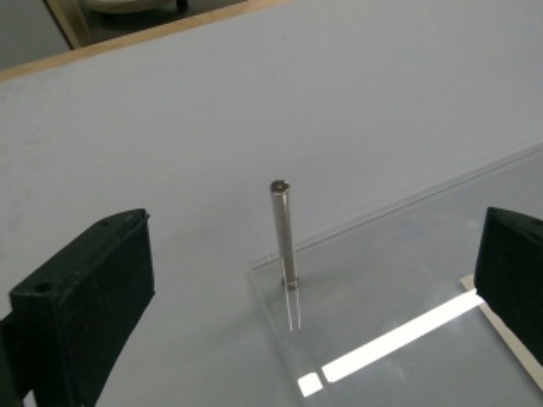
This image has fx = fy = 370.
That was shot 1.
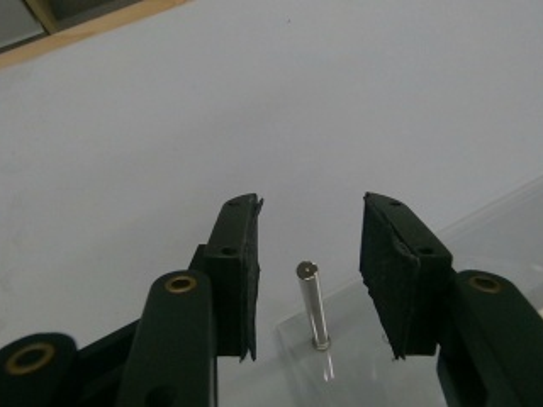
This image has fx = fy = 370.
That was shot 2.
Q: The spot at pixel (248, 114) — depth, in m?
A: 0.214
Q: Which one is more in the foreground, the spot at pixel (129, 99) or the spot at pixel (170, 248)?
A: spot at pixel (170, 248)
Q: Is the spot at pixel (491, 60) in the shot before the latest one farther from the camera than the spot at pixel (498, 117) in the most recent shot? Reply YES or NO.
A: YES
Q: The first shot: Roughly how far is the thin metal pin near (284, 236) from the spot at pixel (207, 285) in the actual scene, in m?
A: 0.054
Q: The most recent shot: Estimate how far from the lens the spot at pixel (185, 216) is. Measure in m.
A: 0.187
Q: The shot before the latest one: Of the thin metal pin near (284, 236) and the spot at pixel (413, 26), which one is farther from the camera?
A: spot at pixel (413, 26)
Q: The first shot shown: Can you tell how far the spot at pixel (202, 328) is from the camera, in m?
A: 0.159
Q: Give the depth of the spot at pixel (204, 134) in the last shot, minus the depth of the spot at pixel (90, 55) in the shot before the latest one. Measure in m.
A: -0.107
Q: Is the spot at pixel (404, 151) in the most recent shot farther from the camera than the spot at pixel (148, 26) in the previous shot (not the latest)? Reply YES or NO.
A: NO
